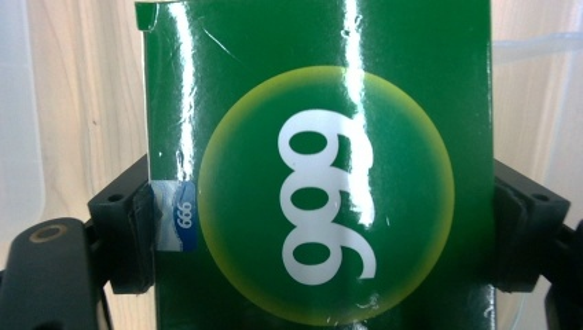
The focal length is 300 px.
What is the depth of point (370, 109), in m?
0.07
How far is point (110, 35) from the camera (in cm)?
15.7
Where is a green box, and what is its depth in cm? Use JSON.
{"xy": [318, 98], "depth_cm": 7.2}
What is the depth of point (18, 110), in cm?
16.5
